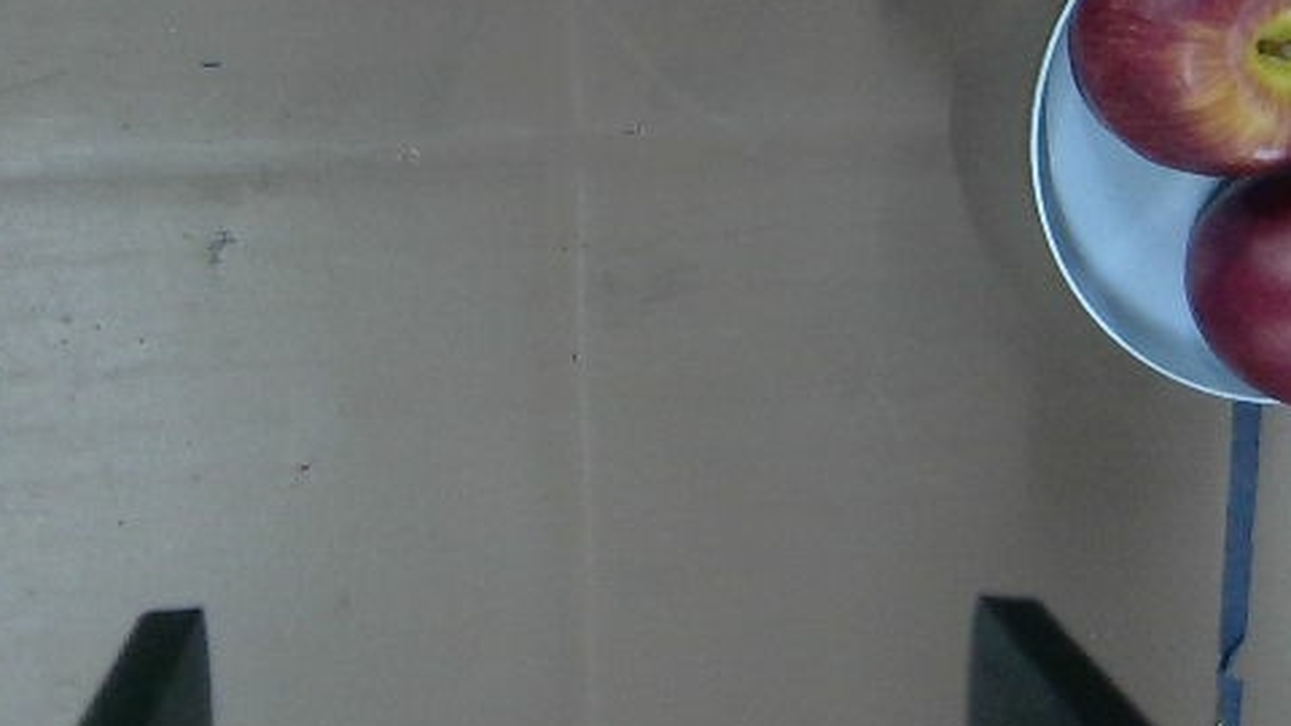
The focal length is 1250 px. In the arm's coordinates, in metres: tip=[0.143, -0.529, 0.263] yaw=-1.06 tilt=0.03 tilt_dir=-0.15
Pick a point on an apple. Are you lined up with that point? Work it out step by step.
Apple: at (1211, 28)
Where the gripper would land: (516, 296)
Gap right in the picture: about 0.191 m
Gap up in the picture: about 0.083 m
Picture right, in the arm's axes = (cos(yaw), sin(yaw)) = (cos(-1.06), sin(-1.06)) = (0.489, -0.872)
Picture up, in the arm's axes = (-sin(yaw), cos(yaw)) = (0.872, 0.489)
Move = gap right * picture right + gap up * picture up = 0.191 * (0.489, -0.872) + 0.083 * (0.872, 0.489) = (0.166, -0.126) m
Goal = tip + move = (0.143, -0.529) + (0.166, -0.126) = (0.309, -0.655) m
Distance to move = sqrt(0.166^2 + (-0.126)^2) = 0.208 m
Lined up (within 0.02 m)? 0.208 >= 0.02, so no
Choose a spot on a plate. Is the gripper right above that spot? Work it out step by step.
Plate: at (1114, 211)
Where the gripper would land: (516, 296)
Gap right in the picture: about 0.200 m
Gap up in the picture: about 0.025 m
Picture right, in the arm's axes = (cos(yaw), sin(yaw)) = (cos(-1.06), sin(-1.06)) = (0.489, -0.872)
Picture up, in the arm's axes = (-sin(yaw), cos(yaw)) = (0.872, 0.489)
Move = gap right * picture right + gap up * picture up = 0.200 * (0.489, -0.872) + 0.025 * (0.872, 0.489) = (0.120, -0.162) m
Goal = tip + move = (0.143, -0.529) + (0.120, -0.162) = (0.263, -0.691) m
Distance to move = sqrt(0.120^2 + (-0.162)^2) = 0.202 m
Lined up (within 0.02 m)? 0.202 >= 0.02, so no
